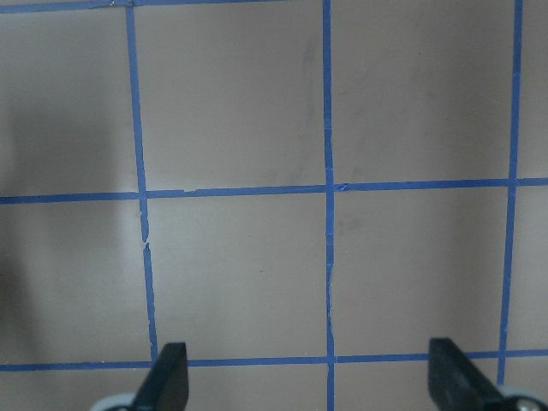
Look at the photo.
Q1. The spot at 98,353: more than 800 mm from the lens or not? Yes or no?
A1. no

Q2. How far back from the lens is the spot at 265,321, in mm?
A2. about 541 mm

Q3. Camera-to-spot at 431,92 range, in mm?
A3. about 498 mm

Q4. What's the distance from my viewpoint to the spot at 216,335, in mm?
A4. about 544 mm

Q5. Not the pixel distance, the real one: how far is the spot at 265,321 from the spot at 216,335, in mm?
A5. about 70 mm

